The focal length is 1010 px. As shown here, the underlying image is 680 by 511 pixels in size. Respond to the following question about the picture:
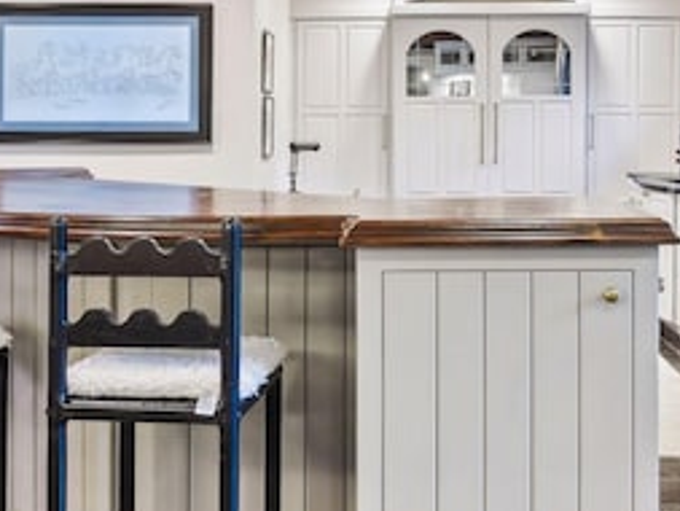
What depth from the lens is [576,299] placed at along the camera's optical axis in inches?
81.4

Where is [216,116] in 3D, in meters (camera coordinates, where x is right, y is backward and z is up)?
(-0.67, -5.53, 0.76)

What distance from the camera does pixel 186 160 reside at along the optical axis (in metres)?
5.59

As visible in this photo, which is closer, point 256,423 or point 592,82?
point 256,423

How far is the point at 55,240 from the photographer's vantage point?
6.36 feet

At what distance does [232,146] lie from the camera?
5.56 metres

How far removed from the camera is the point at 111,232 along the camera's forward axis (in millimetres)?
2131

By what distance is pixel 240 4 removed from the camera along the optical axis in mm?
5443

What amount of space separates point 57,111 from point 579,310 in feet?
13.6

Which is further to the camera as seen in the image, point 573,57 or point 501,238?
point 573,57

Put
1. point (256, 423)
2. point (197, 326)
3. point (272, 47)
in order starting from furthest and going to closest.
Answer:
1. point (272, 47)
2. point (256, 423)
3. point (197, 326)

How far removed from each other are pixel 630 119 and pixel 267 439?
549 centimetres

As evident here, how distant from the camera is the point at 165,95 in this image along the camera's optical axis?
5517mm

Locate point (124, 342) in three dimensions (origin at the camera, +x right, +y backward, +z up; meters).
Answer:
(-0.39, -1.89, -0.15)

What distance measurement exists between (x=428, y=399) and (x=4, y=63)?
13.7 feet

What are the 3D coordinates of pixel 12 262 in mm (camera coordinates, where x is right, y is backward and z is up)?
(-781, -2487, -9)

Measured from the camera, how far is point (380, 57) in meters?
7.17

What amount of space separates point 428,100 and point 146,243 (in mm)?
5385

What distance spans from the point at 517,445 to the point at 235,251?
0.72 metres

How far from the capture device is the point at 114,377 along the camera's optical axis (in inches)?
78.2

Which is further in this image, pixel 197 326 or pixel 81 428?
pixel 81 428

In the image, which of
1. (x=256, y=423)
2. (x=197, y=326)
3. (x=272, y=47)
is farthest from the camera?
(x=272, y=47)

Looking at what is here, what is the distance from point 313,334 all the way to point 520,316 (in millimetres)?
509
